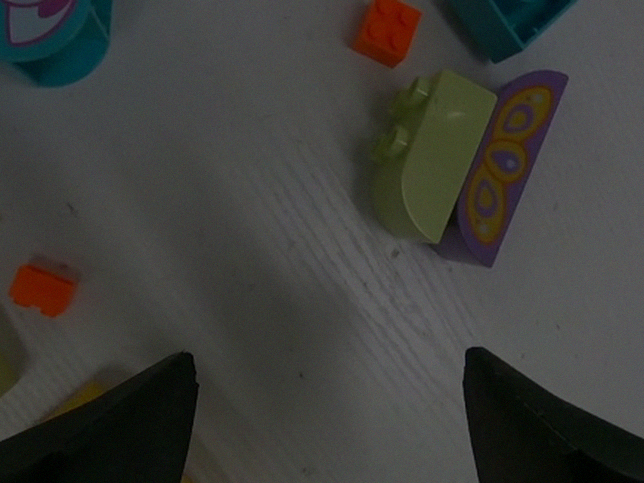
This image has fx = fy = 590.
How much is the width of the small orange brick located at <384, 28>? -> 1.7 cm
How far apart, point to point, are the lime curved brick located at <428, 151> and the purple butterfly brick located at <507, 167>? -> 2.5 cm
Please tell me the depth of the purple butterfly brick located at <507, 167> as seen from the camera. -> 17.5 cm
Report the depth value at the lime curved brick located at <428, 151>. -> 16.8 cm
